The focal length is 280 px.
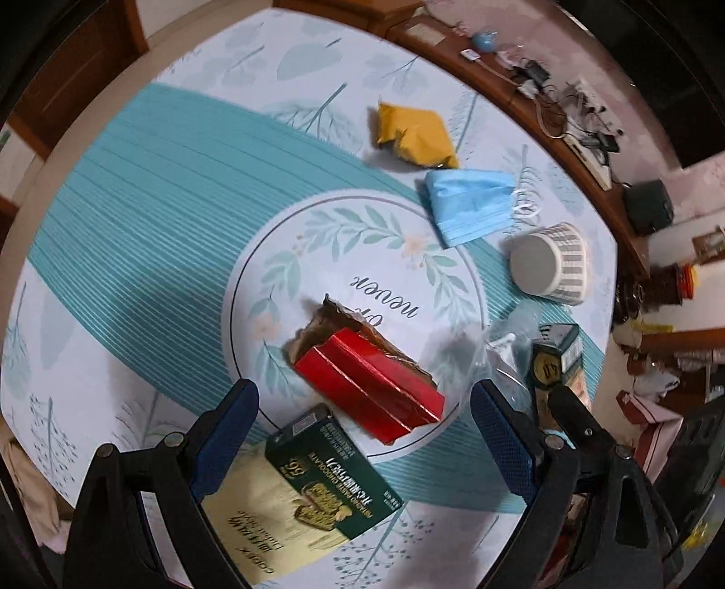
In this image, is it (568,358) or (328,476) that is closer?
(328,476)

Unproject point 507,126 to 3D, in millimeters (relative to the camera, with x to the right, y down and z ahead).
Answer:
(180, -224, 258)

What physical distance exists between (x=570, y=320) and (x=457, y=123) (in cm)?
24.3

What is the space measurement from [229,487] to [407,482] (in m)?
0.128

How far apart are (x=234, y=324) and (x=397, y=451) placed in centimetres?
14.3

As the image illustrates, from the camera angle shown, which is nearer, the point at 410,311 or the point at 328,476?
the point at 328,476

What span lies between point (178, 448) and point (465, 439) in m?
0.202

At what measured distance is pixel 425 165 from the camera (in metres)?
0.197

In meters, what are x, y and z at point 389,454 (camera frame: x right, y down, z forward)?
(0.020, 0.105, 0.180)

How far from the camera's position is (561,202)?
26.6 centimetres

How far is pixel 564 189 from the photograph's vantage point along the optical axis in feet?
0.896

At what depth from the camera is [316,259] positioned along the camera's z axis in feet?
0.600

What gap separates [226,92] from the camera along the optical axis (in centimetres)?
17.7

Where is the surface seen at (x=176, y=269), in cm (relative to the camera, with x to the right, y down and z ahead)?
(-12.5, -2.5, 15.8)

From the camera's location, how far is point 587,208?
0.286m

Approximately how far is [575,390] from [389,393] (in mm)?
182

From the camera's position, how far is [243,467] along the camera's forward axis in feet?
0.426

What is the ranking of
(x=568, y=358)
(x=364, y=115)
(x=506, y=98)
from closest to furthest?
(x=568, y=358) → (x=364, y=115) → (x=506, y=98)

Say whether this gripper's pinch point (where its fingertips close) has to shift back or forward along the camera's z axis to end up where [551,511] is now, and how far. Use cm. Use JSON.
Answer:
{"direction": "back", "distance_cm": 8.9}

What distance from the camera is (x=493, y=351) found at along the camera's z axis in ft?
0.539

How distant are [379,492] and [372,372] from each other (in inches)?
3.19

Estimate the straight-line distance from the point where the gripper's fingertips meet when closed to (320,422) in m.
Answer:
0.039

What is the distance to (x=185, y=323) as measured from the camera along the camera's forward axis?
157 millimetres

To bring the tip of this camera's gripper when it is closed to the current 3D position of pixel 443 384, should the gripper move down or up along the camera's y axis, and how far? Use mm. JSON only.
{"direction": "down", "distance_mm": 23}

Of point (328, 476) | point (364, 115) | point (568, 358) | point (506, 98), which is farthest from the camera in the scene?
point (506, 98)

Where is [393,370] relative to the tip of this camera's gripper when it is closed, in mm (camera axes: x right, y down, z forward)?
(16, -2, 13)

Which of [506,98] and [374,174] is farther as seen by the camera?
[506,98]
